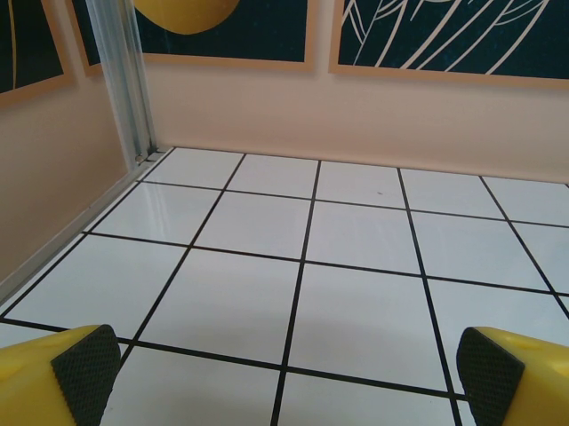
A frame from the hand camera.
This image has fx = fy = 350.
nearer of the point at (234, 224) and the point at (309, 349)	the point at (309, 349)
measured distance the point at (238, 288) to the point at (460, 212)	9.7 inches
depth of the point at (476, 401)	3.5 inches
